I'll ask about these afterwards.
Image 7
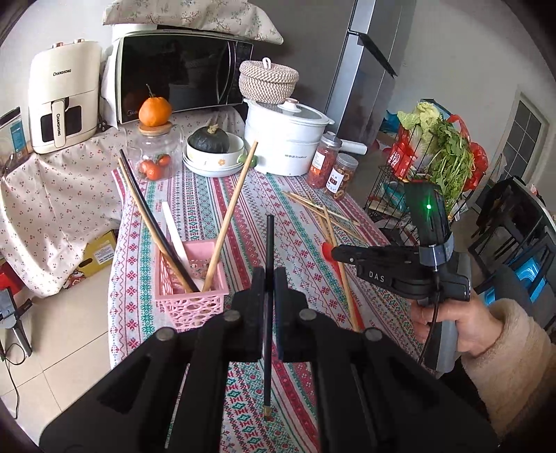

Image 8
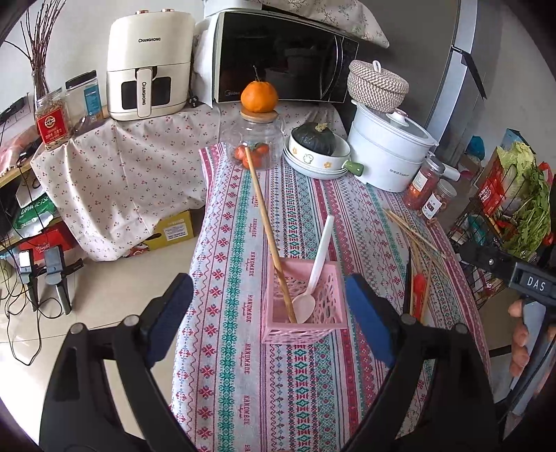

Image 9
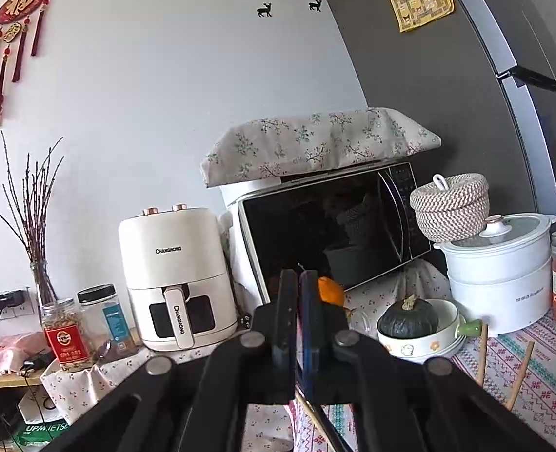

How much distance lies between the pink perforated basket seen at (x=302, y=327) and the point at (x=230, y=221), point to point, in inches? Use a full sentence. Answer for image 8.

The pink perforated basket seen at (x=302, y=327) and the point at (x=230, y=221) sit about 9.3 inches from each other.

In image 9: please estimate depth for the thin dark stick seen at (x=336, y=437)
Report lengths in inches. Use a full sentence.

Relative to the camera, the thin dark stick seen at (x=336, y=437) sits at a depth of 7.1 inches.

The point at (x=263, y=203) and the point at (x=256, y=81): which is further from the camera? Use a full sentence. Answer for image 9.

Ranking the point at (x=263, y=203) and the point at (x=256, y=81) by depth, the farther comes out as the point at (x=256, y=81).

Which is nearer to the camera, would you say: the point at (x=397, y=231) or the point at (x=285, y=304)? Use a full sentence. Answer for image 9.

Of the point at (x=397, y=231) and the point at (x=285, y=304), nearest the camera position is the point at (x=285, y=304).

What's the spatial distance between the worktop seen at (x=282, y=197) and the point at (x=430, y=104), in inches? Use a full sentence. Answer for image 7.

The segment joining the worktop seen at (x=282, y=197) and the point at (x=430, y=104) has a length of 19.0 inches.

